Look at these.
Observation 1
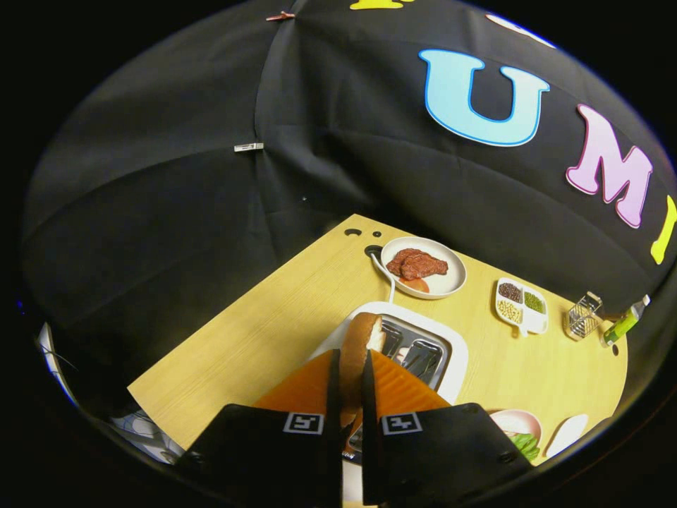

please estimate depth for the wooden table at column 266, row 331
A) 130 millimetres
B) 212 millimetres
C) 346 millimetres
C)
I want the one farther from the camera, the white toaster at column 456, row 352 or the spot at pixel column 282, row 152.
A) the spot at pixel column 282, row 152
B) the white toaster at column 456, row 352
A)
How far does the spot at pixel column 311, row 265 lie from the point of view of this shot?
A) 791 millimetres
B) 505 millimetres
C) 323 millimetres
B)
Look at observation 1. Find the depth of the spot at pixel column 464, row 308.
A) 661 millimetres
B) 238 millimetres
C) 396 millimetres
C)
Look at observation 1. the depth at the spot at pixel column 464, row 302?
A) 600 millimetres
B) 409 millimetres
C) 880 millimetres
B)
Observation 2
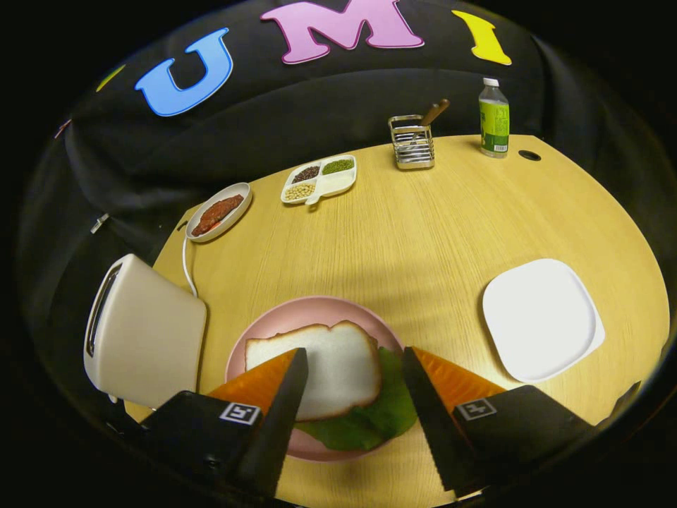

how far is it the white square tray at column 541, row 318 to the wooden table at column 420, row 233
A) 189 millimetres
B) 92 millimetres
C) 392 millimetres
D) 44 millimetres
A)
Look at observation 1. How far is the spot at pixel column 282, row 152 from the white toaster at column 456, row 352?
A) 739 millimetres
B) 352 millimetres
A)
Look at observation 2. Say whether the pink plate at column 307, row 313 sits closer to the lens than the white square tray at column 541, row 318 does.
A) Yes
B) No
B)
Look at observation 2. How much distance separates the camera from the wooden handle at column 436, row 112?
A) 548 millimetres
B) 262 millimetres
B)
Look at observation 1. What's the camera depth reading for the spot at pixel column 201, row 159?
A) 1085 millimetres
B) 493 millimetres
B)
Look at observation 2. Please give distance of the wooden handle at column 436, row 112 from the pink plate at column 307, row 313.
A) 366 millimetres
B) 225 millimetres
A)
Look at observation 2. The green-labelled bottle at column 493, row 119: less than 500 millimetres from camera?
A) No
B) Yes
B)
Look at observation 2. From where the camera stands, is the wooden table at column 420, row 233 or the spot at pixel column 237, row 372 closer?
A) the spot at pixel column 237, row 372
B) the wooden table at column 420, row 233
A)
